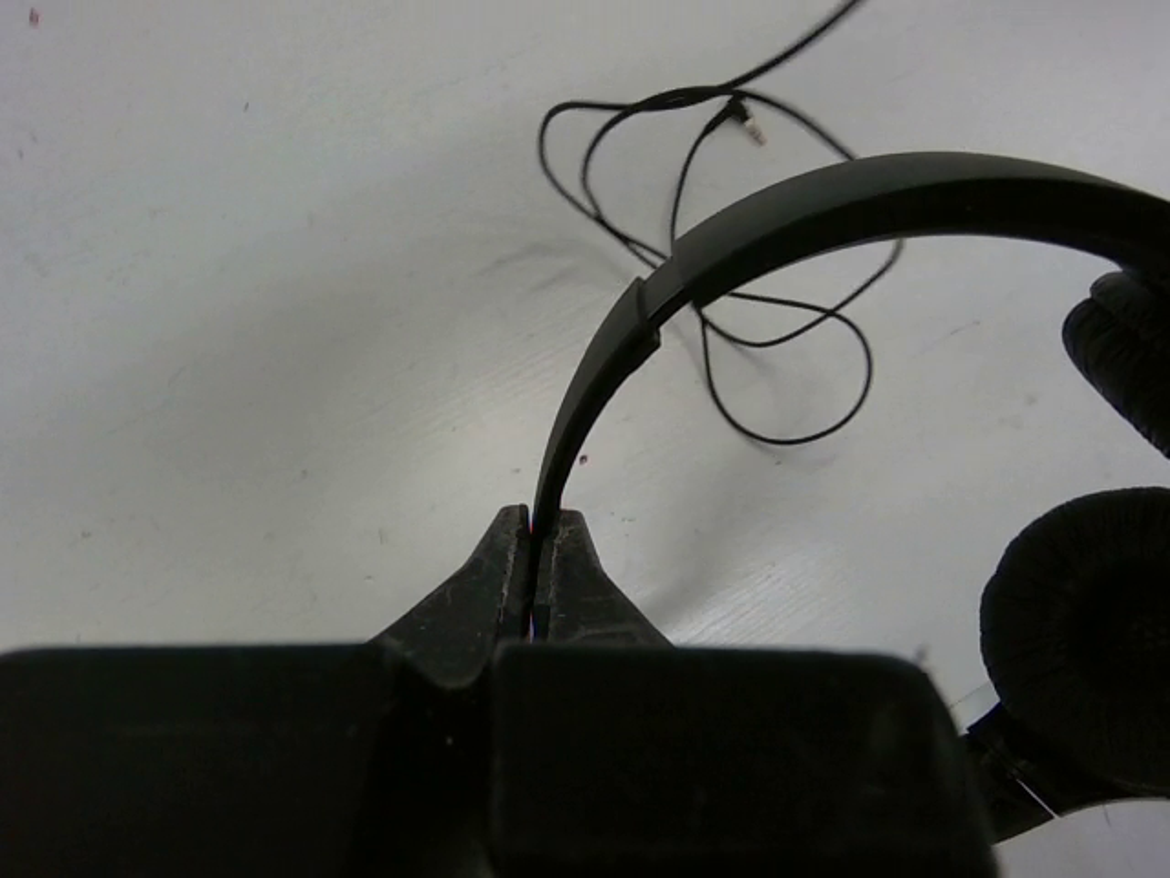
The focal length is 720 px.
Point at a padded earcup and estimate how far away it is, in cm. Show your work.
Location: (1074, 613)
Edges: (1074, 500), (1074, 760)
Size in pixels = 760 - 500 = 260 px
Actual size ~ 5.9 cm
Distance from the camera = focal length * actual size / size in pixels = 720 * 5.9 / 260 = 16.3 cm
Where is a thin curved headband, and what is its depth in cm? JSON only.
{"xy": [830, 209], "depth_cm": 9.4}
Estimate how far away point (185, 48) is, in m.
0.335
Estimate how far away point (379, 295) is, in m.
0.333
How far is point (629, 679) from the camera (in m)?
0.034
